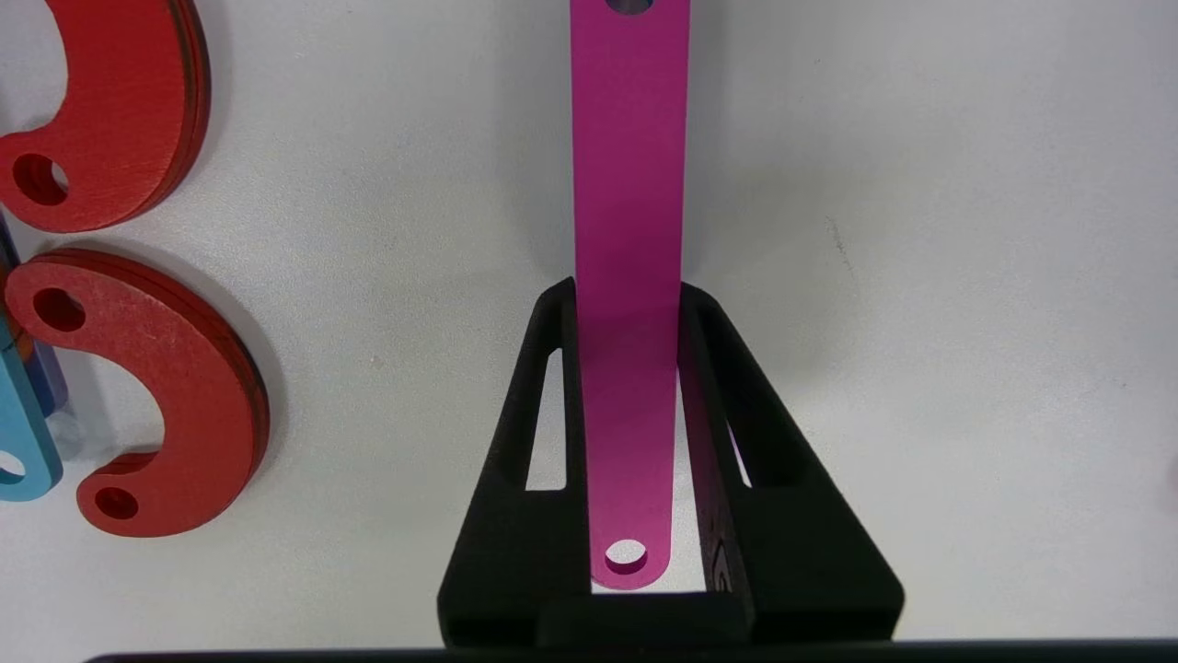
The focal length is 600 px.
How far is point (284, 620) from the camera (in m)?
0.17
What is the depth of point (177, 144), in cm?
10.9
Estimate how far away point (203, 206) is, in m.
0.12
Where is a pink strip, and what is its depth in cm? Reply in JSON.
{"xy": [628, 47], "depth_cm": 9.5}
